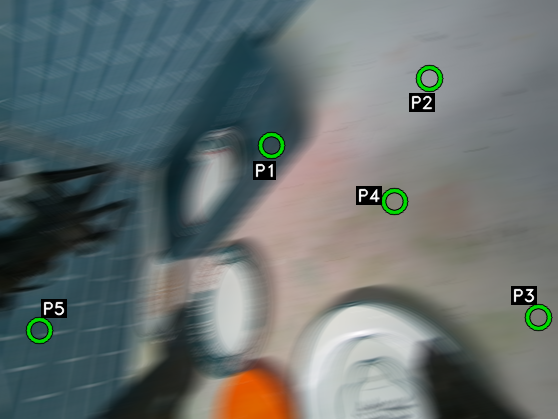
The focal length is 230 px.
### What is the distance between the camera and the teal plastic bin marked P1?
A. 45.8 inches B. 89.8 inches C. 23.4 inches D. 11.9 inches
D

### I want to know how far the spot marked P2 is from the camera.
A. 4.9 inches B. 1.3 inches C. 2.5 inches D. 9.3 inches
D

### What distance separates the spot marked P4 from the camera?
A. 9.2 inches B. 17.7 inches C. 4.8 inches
A

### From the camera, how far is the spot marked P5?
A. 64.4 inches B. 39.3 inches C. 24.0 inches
C

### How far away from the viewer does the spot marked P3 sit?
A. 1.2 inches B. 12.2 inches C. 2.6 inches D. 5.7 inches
D

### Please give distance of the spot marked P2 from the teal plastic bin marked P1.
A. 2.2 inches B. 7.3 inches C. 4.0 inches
B

